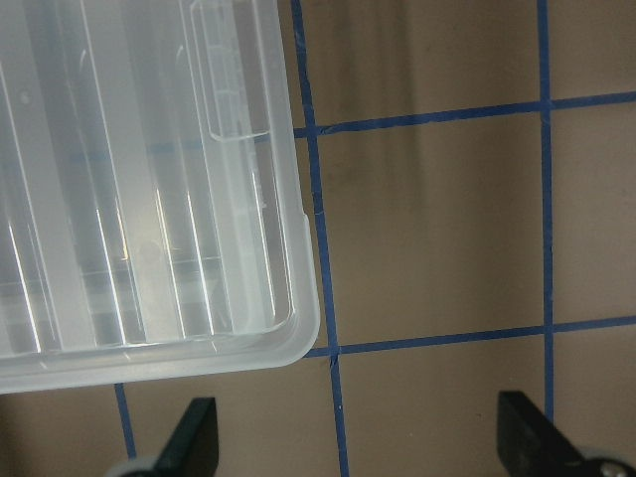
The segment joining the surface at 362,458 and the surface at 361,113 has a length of 15.4 inches.
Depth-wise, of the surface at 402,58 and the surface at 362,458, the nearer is the surface at 402,58.
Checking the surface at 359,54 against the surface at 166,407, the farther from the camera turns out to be the surface at 166,407.
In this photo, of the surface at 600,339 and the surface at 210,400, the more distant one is the surface at 600,339.
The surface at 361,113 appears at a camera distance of 18.3 inches.
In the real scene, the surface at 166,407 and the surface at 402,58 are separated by 18.1 inches, point to point.
